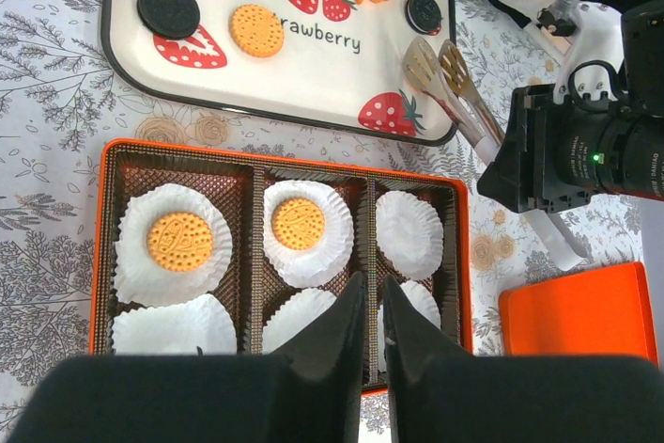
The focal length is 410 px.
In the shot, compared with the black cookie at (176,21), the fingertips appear lower.
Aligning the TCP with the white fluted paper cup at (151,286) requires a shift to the left.
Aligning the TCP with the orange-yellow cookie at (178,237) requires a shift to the left.
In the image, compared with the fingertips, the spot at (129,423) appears lower.
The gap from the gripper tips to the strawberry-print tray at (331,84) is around 319 mm.
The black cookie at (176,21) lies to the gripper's left.
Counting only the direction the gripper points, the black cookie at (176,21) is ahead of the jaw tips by 271 mm.
